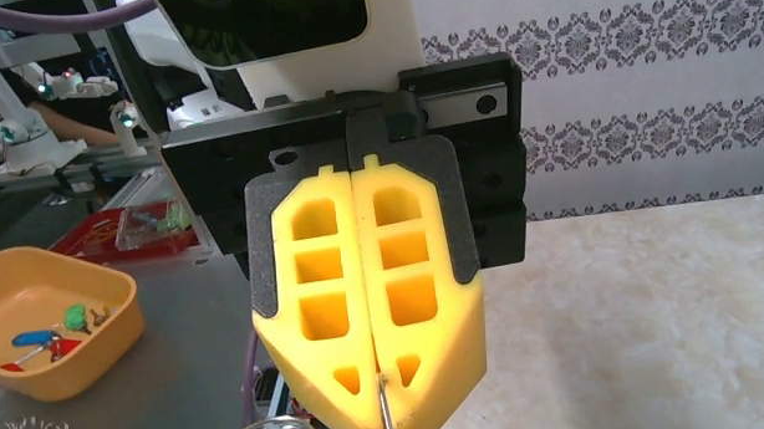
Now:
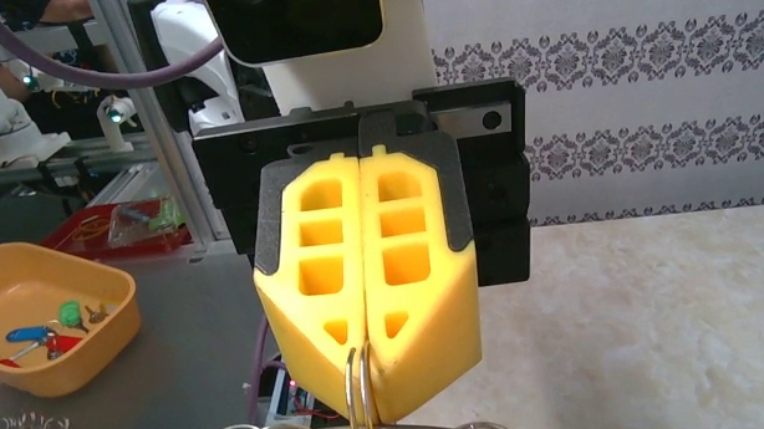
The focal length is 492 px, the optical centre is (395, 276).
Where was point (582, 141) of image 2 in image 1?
[598, 127]
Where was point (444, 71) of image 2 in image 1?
[449, 59]
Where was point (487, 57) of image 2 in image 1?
[493, 42]
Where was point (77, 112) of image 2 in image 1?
[94, 119]
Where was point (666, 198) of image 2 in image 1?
[690, 185]
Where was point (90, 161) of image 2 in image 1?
[104, 166]
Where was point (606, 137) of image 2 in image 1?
[623, 122]
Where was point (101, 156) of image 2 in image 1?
[115, 161]
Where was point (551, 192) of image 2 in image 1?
[566, 182]
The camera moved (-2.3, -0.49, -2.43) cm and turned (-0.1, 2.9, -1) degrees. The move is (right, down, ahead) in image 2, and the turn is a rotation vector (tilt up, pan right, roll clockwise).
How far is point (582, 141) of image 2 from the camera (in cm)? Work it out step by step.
Match in image 1: (598, 127)
Lens distortion: small
With the camera's turn undone = (598, 127) rotated by (0.1, -2.9, 1) degrees = (572, 132)
Disparity in x = 572 - 582 = -10 px
Pixels from centre = 572 - 395 = 177 px
Depth = (focal length * move right - pixels from centre * move ahead) / disparity = (492 * (-2.3) - 177 * (-2.43)) / (-10) = (-1131.6 - (-430.11)) / (-10) = -701.49 / (-10) = 70.1 cm
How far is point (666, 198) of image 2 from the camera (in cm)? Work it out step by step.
Match in image 1: (690, 185)
Lens distortion: small
With the camera's turn undone = (690, 185) rotated by (0.1, -2.9, 1) degrees = (659, 192)
Disparity in x = 659 - 666 = -7 px, too small to triangulate
Depth by eye ≈ 74.8 cm
